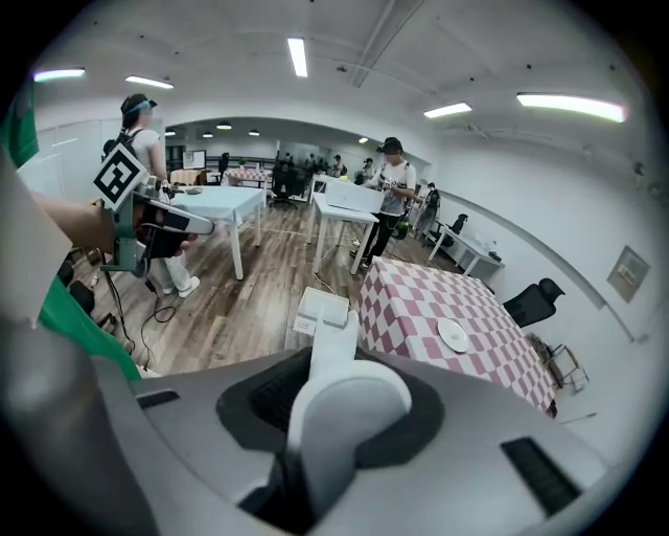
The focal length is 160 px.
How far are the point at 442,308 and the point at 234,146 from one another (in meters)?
5.726

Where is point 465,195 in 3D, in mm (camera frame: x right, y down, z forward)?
(2920, -1712, 2702)

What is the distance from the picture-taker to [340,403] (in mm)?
60

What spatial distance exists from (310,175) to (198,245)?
3769mm

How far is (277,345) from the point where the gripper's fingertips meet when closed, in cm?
114.5

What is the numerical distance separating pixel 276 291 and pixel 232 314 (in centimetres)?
45.5

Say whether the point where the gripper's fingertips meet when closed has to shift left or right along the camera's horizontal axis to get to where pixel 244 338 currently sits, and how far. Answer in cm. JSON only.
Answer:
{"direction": "left", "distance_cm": 65.6}

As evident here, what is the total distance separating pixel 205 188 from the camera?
1327mm

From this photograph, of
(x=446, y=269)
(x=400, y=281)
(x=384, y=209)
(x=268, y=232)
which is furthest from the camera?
(x=446, y=269)

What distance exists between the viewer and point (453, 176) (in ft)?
9.759

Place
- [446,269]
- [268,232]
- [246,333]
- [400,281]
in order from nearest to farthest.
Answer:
[400,281]
[246,333]
[268,232]
[446,269]

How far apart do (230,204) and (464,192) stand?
4281 mm

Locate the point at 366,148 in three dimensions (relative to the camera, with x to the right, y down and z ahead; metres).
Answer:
(0.973, -3.728, 3.984)

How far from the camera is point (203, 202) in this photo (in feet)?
3.318

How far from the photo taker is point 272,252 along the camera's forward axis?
1.961m

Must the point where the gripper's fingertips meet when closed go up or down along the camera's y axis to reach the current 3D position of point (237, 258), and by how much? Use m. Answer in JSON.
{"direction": "up", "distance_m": 0.186}

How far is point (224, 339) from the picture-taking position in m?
0.973

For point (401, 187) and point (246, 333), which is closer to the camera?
point (246, 333)

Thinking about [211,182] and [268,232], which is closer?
[268,232]

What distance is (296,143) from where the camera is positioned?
12.042 feet

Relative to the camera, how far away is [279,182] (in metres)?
2.887

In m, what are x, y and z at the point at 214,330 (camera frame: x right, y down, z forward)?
(-0.907, 0.440, 1.000)

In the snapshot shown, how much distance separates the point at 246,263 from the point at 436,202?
413.1cm

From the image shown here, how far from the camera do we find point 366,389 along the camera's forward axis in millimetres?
61

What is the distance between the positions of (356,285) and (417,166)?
15.163 ft

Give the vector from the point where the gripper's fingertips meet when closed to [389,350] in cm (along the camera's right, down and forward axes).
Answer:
(22.0, 24.5, 44.8)

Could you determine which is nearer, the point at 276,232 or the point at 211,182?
the point at 276,232
